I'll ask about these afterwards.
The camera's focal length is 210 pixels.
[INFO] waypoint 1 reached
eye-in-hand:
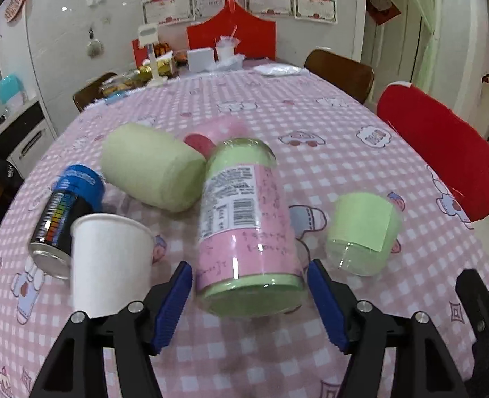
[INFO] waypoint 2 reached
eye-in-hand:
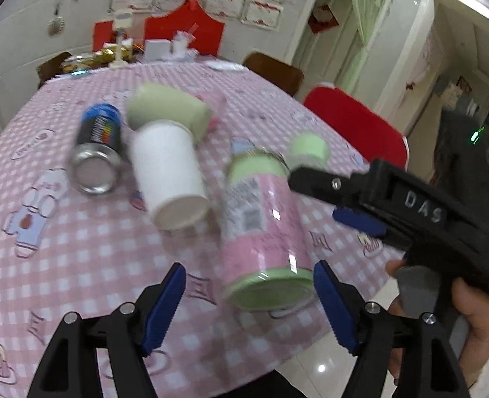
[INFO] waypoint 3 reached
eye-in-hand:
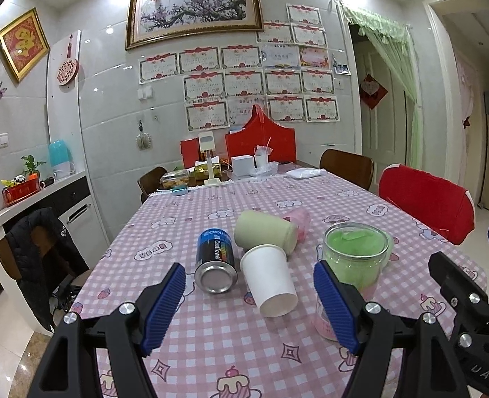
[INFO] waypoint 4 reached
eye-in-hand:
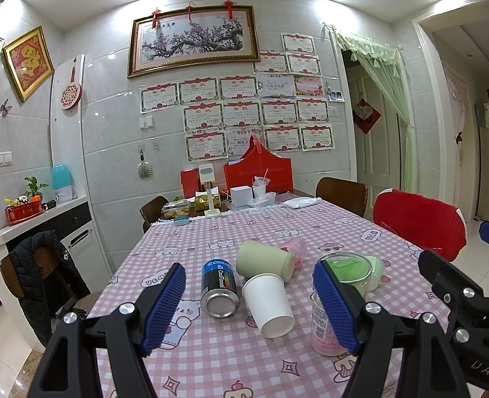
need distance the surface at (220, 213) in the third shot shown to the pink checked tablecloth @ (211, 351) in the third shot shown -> 45.0 cm.
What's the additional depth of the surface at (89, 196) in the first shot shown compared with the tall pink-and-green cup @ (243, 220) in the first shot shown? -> 6.5 cm.
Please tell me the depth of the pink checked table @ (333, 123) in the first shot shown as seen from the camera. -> 35.5 cm.
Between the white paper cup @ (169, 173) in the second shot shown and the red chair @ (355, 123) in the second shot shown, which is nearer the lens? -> The white paper cup.
